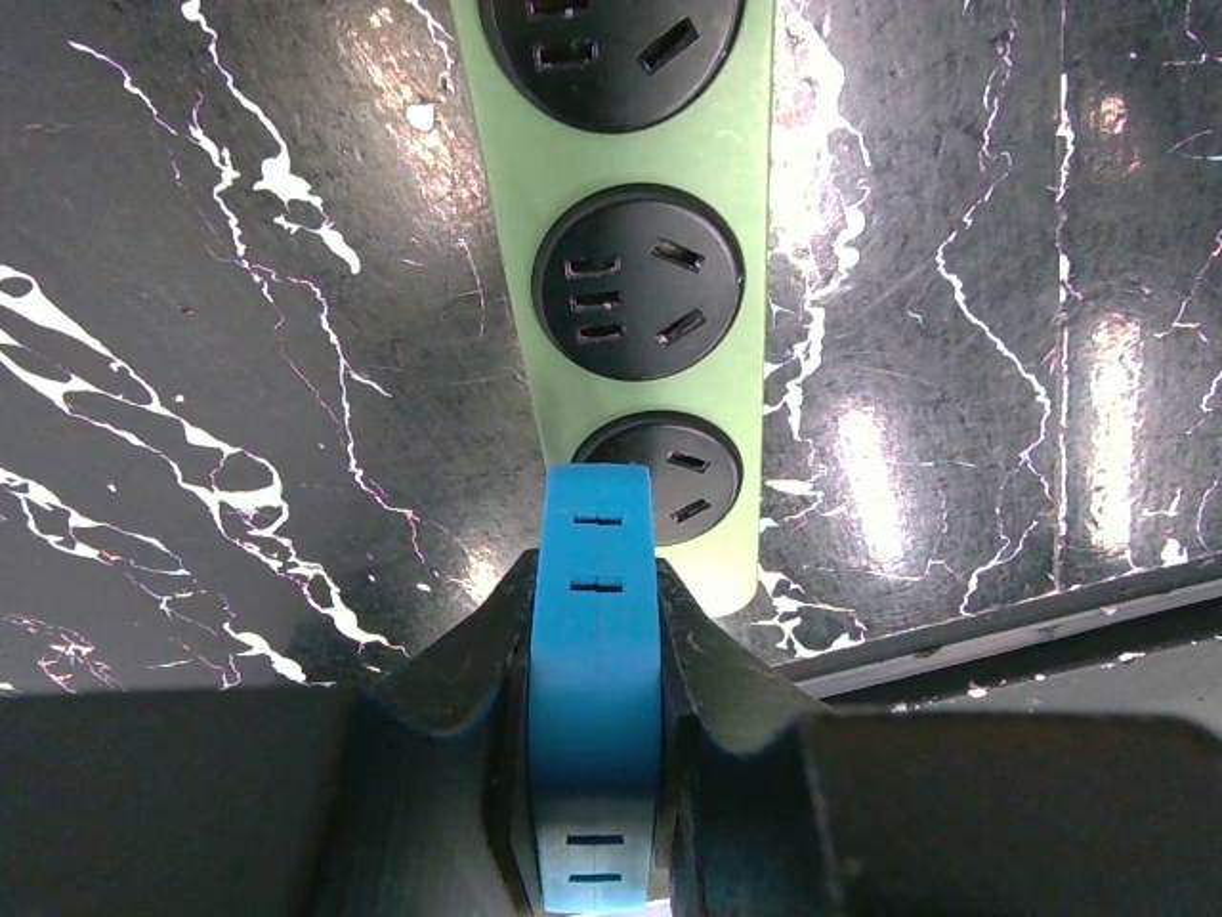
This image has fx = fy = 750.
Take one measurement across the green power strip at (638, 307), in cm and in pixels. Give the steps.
Real size ≈ 4.5 cm
Endpoints: (512, 307), (766, 307)
Size in pixels = 766 − 512 = 254 px
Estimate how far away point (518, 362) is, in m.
0.172
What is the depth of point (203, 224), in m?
0.150
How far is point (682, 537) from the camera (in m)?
0.167
